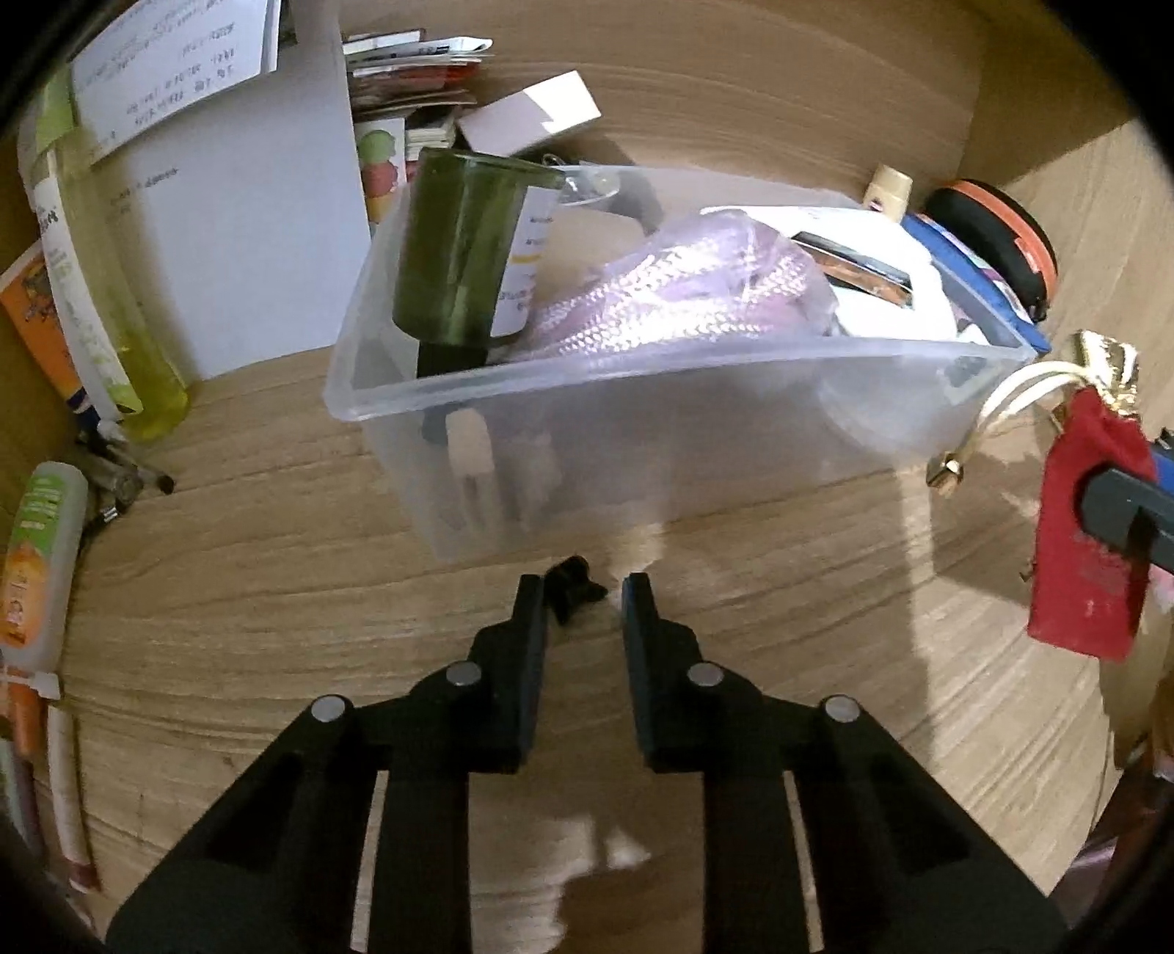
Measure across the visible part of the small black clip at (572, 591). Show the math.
Real span ≈ 1.5 cm
Edge pixels: (554, 565), (582, 606)
Span in the image = √((582 − 554)² + (606 − 565)²) = 50 px
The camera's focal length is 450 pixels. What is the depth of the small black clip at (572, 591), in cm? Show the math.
Depth = focal length × real span / span in the image = 450 × 1.5 / 50 = 13.5 cm
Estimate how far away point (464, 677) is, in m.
0.08
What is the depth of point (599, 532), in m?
0.14
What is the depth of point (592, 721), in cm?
10.9
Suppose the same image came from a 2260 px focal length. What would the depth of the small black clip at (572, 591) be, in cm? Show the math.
Depth = focal length × real span / span in the image = 2260 × 1.5 / 50 = 67.8 cm
